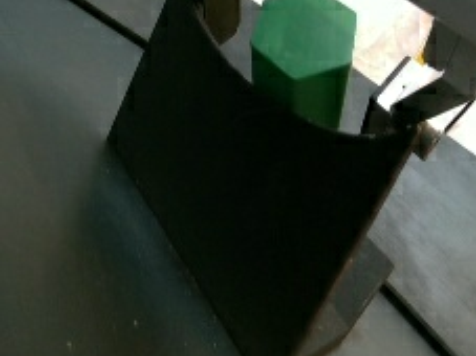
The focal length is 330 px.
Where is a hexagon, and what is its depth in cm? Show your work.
Position in the image: (303, 40)
Endpoints: (253, 43), (351, 63)
Size in the image = sqrt((351 - 253)**2 + (63 - 43)**2) = 100 px
Actual size ~ 3.5 cm
Distance from the camera = focal length * actual size / size in the image = 330 * 3.5 / 100 = 11.6 cm
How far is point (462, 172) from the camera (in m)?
0.373
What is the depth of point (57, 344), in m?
0.069
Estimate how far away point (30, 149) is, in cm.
11.3
